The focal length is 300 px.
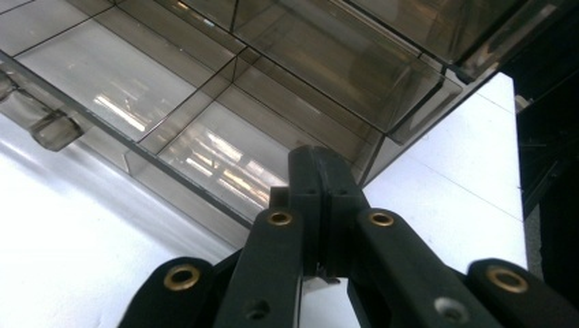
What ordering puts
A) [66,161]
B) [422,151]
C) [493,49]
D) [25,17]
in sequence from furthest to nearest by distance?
[422,151] > [25,17] > [66,161] > [493,49]

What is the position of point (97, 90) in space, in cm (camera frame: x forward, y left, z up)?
(12.7, 8.3, 3.1)

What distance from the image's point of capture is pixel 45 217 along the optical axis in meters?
0.098

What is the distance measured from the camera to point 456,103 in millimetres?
94

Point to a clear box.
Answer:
[226, 103]

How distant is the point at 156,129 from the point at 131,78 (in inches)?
1.18

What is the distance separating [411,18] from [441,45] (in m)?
0.012

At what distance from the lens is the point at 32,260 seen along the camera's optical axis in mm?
91

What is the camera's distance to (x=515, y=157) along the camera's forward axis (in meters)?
0.203

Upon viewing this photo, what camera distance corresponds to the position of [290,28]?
104 millimetres

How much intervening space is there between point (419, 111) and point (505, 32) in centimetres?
3.1

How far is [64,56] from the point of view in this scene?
13.0 cm

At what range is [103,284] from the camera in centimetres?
9.4

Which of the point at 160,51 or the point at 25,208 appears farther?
the point at 160,51

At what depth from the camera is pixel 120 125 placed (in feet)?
0.403

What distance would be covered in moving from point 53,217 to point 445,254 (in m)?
0.163

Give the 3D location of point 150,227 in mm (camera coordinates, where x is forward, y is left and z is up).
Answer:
(107, 50, -23)

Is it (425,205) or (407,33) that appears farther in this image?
(425,205)
